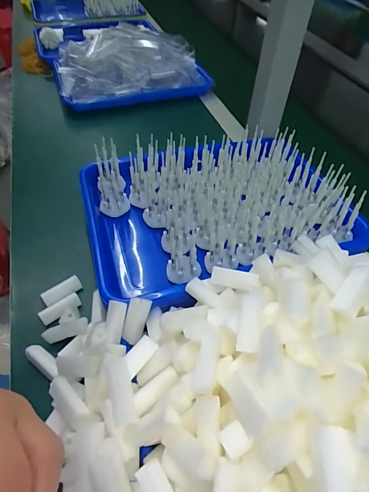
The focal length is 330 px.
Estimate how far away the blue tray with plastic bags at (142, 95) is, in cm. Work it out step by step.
Edges: (55, 81), (213, 86)
Physical size ≈ 35.1 cm
Size in the image = √((213 − 55)² + (86 − 81)²) = 158 px
Distance = focal length × physical size / size in the image = 330 × 35.1 / 158 = 73.3 cm
